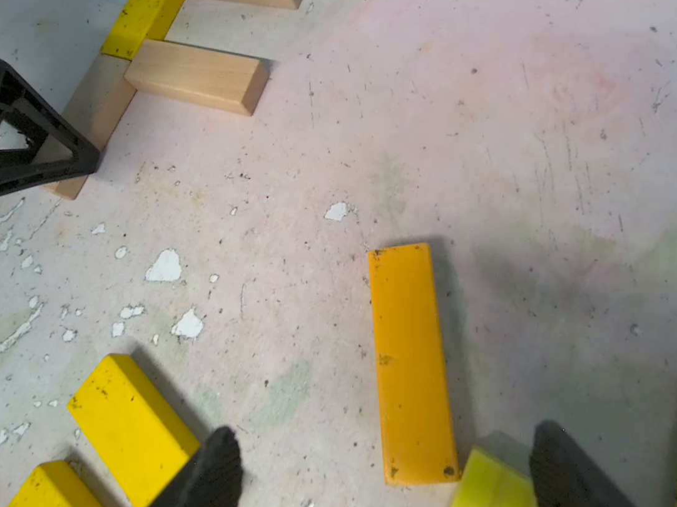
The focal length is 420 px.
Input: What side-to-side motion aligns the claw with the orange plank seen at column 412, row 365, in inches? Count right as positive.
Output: 0.6
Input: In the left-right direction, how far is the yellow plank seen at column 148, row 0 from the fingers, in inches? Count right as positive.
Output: -6.2
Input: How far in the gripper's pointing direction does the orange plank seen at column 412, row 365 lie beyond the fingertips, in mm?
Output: 69
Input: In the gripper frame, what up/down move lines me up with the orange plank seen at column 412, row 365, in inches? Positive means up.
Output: -2.0
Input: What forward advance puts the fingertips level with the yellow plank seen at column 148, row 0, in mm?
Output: 254
